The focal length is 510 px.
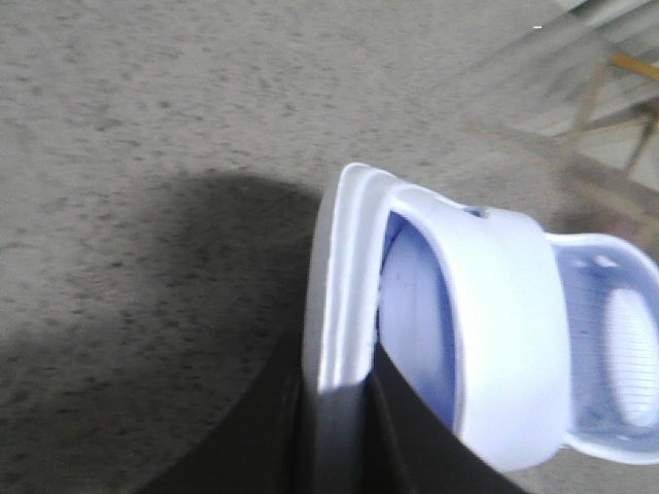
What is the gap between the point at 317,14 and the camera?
279 millimetres

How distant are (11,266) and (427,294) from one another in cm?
11.9

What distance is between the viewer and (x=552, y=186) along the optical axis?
46.5 cm

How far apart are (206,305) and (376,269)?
0.088m

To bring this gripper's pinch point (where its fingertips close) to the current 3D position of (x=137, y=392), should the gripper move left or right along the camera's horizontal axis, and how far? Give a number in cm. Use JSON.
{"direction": "left", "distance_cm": 5.7}

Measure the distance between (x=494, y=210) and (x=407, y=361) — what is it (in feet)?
0.185

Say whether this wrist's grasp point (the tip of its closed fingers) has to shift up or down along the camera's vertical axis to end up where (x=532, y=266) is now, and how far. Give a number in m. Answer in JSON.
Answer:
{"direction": "up", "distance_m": 0.021}

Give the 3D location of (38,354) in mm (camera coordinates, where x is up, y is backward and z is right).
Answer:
(-34, -138, -78)

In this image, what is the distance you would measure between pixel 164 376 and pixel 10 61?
107 millimetres

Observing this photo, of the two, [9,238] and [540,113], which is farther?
[540,113]

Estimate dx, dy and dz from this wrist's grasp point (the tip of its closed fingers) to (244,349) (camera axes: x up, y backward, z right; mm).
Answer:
(-11, -66, -30)

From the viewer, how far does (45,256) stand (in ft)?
0.480

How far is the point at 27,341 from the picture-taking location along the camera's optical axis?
0.137 metres

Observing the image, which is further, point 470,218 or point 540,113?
point 540,113

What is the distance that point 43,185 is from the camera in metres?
0.151

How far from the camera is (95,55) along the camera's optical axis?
6.94 inches

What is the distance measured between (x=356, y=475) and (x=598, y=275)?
0.183 meters

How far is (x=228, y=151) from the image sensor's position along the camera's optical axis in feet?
0.673

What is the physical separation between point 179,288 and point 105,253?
26 mm

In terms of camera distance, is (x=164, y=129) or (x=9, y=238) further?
(x=164, y=129)

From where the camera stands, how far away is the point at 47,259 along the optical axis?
14.6 centimetres

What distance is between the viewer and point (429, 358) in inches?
6.02

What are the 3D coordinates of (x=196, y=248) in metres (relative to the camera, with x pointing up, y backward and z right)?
(-0.008, -0.181, -0.048)

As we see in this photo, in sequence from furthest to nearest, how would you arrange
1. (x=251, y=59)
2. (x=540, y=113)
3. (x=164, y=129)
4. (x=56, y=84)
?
(x=540, y=113)
(x=251, y=59)
(x=164, y=129)
(x=56, y=84)

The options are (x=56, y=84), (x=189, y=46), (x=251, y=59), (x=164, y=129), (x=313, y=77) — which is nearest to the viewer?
(x=56, y=84)

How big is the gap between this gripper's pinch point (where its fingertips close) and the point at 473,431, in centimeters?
4.1

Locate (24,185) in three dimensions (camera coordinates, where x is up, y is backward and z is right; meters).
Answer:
(0.012, -0.148, -0.088)
